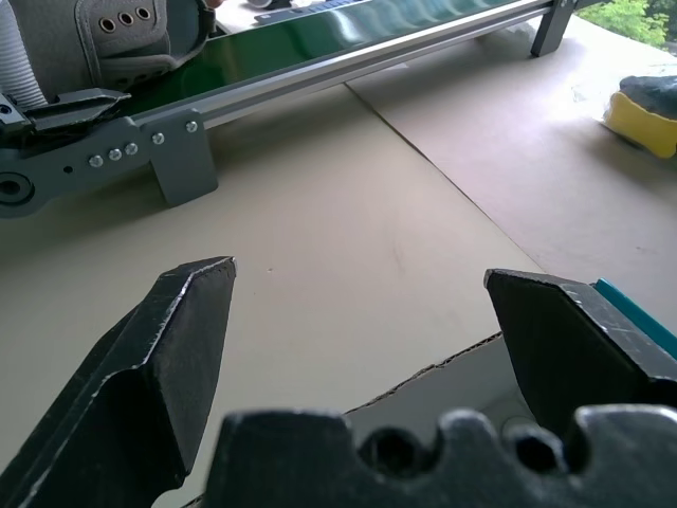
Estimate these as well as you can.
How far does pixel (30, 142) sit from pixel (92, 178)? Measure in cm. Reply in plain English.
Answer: That's roughly 3.5 cm.
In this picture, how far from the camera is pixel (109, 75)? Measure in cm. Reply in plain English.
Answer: 23.4 cm or so.
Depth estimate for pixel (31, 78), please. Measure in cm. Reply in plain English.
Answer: 19.5 cm from the camera.
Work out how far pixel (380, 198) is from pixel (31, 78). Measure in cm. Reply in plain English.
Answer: The distance is about 22.2 cm.
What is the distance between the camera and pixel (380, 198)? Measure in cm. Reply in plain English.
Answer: It's about 32.2 cm away.
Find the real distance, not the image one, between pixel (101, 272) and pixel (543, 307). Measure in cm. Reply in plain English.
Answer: Roughly 26.4 cm.
